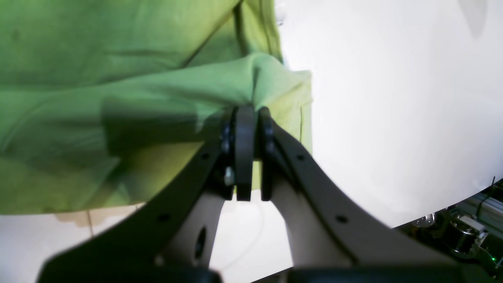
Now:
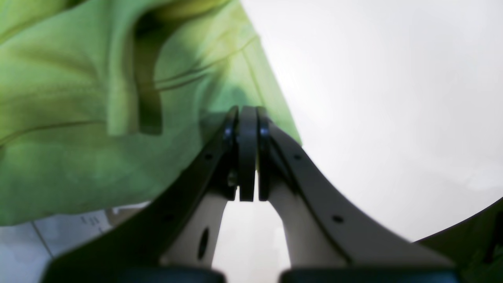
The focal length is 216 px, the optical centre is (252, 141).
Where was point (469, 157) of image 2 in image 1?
[392, 184]
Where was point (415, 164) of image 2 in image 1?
[364, 185]
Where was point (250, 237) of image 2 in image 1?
[254, 230]
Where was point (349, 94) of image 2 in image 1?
[339, 134]
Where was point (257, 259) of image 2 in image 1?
[254, 248]
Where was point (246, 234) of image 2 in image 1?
[251, 227]
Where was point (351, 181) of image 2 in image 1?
hidden
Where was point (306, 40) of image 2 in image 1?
[325, 95]
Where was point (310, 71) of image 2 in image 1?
[322, 115]
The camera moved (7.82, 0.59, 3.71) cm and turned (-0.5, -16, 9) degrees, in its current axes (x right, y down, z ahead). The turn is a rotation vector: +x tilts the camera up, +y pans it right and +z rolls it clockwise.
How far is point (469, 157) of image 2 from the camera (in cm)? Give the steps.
In image 1: (392, 184)
Lens distortion: small
With the camera's turn undone = (392, 184) rotated by (0.5, 16, -9) degrees = (507, 160)
Shift in x = 507 - 469 = 38 px
Pixels from centre = 507 - 252 = 255 px
Depth = (focal length · move right - pixels from centre · move ahead) / shift = (216 · 7.82 - 255 · 3.71) / 38 = (1689.12 - 946.05) / 38 = 743.07 / 38 = 19.6 cm
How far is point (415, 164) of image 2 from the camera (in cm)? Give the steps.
In image 1: (364, 185)
Lens distortion: small
With the camera's turn undone = (364, 185) rotated by (0.5, 16, -9) degrees = (463, 165)
Shift in x = 463 - 415 = 48 px
Pixels from centre = 463 - 252 = 211 px
Depth = (focal length · move right - pixels from centre · move ahead) / shift = (216 · 7.82 - 211 · 3.71) / 48 = (1689.12 - 782.81) / 48 = 906.31 / 48 = 18.9 cm
